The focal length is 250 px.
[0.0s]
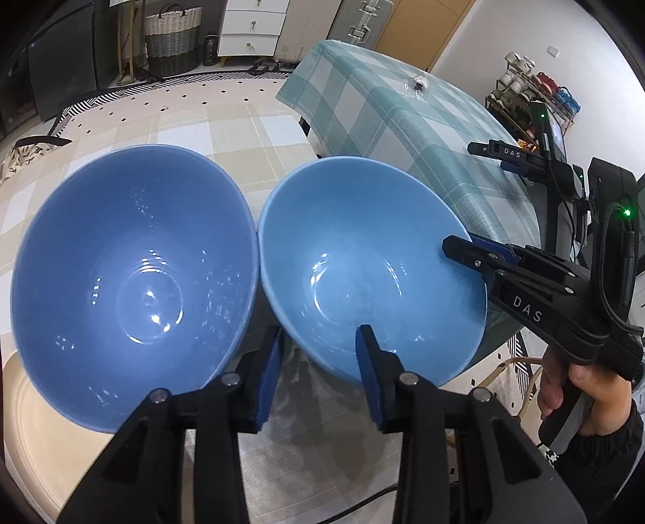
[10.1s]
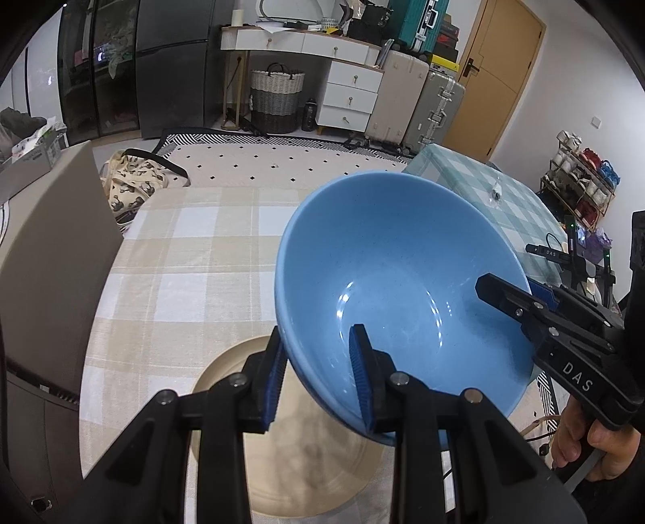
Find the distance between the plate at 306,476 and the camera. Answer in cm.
Depth: 18.0 centimeters.
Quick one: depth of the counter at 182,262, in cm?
Roughly 32.9 centimeters from the viewpoint.
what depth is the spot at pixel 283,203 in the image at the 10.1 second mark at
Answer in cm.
45.3 centimeters from the camera.
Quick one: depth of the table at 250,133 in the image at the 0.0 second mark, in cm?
I'd say 28.4 centimeters.
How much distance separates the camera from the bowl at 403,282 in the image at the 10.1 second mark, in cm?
It's about 18.3 centimeters away.
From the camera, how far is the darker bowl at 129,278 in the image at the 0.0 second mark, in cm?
I'd say 14.7 centimeters.
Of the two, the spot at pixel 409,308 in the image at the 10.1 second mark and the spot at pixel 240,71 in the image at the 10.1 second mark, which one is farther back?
The farther one is the spot at pixel 240,71 in the image at the 10.1 second mark.
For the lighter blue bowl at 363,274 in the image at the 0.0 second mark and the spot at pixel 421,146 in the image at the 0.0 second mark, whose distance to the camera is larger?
The spot at pixel 421,146 in the image at the 0.0 second mark sits farther back.
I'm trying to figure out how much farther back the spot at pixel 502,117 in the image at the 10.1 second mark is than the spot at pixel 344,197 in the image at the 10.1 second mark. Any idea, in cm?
It's 161.0 centimeters farther away.
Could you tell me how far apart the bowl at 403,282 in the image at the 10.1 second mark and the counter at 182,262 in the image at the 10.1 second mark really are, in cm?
Approximately 30.7 centimeters.
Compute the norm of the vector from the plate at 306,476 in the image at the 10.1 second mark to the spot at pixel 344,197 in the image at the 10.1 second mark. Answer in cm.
Somewhere around 25.3 centimeters.
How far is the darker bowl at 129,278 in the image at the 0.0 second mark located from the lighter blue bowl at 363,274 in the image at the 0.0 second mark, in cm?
I get 18.7 centimeters.
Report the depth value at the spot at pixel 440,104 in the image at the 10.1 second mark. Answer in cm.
I'd say 131.2 centimeters.
